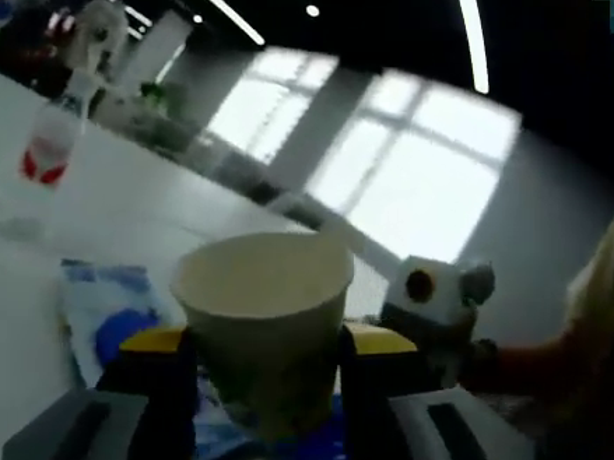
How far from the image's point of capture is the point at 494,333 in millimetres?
1872

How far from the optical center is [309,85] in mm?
3465

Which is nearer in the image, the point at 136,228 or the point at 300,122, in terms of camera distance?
the point at 136,228

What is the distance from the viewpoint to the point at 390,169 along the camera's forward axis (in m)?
2.710

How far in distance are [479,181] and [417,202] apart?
0.603 m

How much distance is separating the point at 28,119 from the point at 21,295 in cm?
51.8

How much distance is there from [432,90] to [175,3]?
4500mm

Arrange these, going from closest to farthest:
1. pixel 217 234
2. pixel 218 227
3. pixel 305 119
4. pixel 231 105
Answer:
pixel 217 234 → pixel 218 227 → pixel 305 119 → pixel 231 105

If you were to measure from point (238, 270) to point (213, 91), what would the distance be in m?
5.160

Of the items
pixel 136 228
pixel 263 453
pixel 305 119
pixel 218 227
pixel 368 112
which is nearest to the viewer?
pixel 263 453

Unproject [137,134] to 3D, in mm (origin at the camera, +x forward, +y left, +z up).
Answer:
(2585, 1729, 964)

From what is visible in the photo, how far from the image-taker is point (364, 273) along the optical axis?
5.284ft

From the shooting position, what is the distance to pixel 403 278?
0.230m

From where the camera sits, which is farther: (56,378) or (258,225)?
(258,225)

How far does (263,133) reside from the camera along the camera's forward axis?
142.76 inches

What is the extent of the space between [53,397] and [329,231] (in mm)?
2792

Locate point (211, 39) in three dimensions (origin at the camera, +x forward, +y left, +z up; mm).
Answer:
(4762, 1783, 3740)

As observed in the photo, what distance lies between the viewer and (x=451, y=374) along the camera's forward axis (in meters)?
0.168

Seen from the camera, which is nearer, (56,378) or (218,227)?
(56,378)

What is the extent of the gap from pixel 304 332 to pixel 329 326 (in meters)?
0.010

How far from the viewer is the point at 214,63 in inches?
184.66

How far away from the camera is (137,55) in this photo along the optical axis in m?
3.875

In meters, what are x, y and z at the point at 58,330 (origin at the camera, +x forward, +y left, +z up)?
(0.155, 0.181, -0.084)
